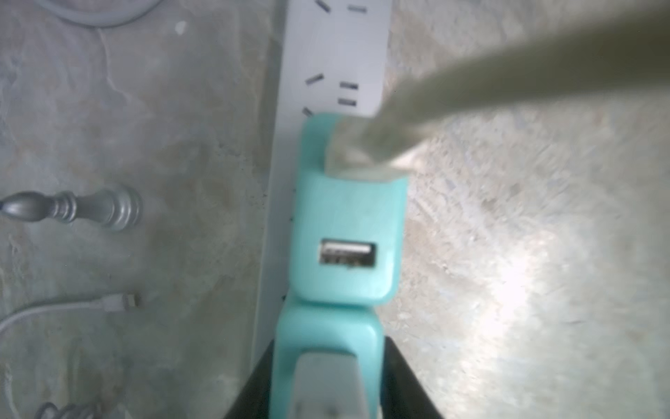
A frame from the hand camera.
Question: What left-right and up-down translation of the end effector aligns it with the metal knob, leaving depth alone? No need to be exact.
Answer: 13 cm left / 3 cm up

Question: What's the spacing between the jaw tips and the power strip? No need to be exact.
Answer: 11 cm

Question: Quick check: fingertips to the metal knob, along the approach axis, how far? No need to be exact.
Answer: 6 cm

